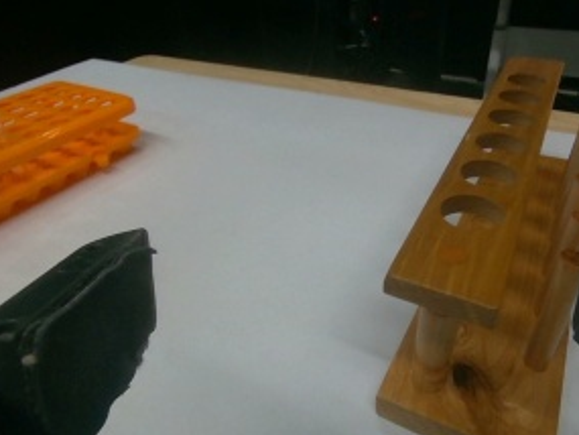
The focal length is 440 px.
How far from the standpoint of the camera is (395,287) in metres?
0.140

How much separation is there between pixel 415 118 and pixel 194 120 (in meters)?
0.226

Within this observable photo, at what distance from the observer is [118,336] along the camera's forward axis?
77mm

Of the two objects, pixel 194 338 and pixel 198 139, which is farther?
pixel 198 139

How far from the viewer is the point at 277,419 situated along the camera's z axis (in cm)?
19.2

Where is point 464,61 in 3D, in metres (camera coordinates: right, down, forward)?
(0.804, -0.714, 1.981)

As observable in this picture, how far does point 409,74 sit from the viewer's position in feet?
6.383

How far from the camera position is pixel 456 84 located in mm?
2064

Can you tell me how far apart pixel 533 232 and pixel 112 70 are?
0.591 m

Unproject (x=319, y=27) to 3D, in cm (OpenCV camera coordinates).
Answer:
(11.1, -67.3, 156.6)

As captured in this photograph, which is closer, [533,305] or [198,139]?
[533,305]

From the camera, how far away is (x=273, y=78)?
61.1 centimetres

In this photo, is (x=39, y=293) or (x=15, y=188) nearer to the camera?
(x=39, y=293)

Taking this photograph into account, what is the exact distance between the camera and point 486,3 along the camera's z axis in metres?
1.737

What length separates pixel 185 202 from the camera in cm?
34.2

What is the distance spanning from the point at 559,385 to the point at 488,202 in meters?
0.083

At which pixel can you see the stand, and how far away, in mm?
(498, 232), 150 mm

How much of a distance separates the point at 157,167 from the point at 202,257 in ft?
0.452
